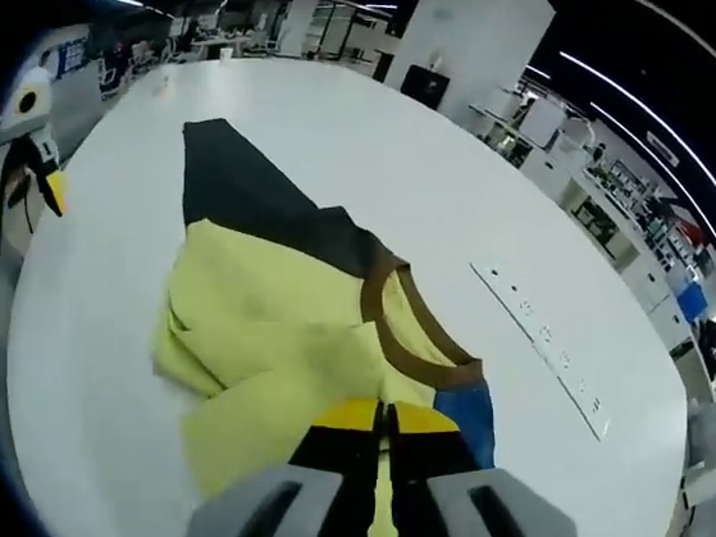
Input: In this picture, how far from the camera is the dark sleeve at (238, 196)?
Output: 278 mm
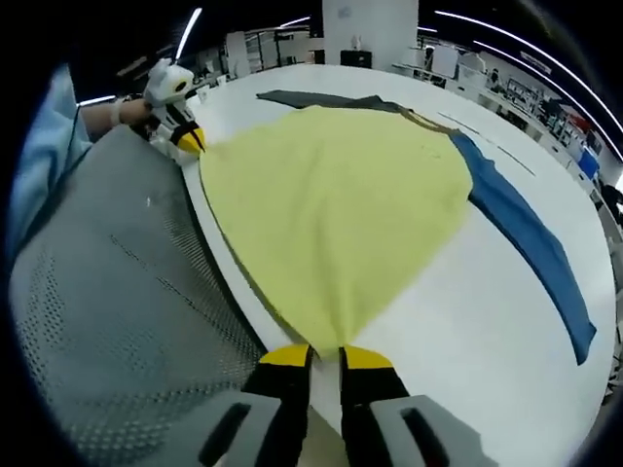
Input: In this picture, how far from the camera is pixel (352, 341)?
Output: 120 mm
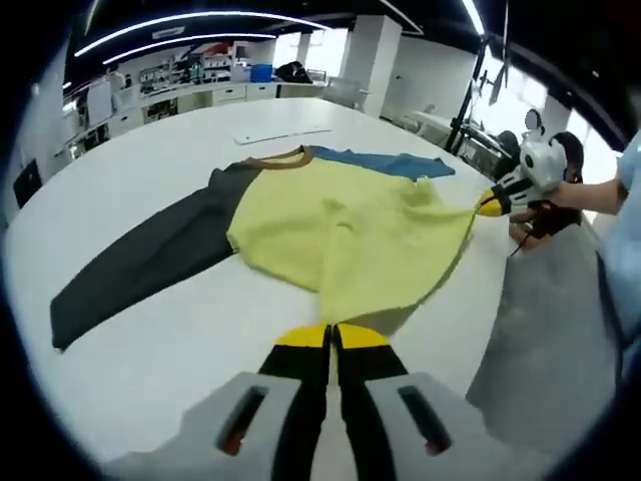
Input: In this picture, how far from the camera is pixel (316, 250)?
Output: 231 mm
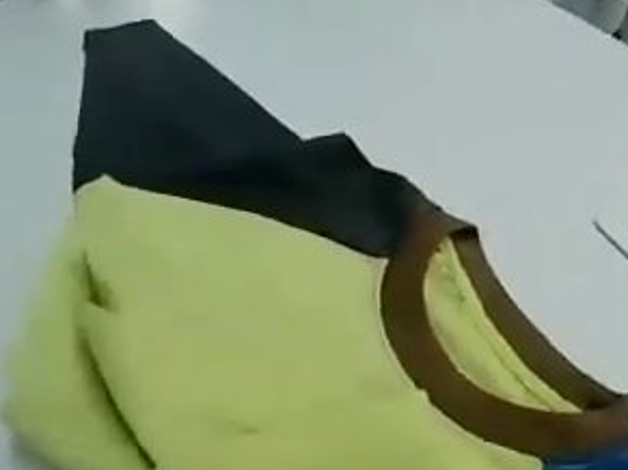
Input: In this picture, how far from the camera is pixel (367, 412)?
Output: 155 mm
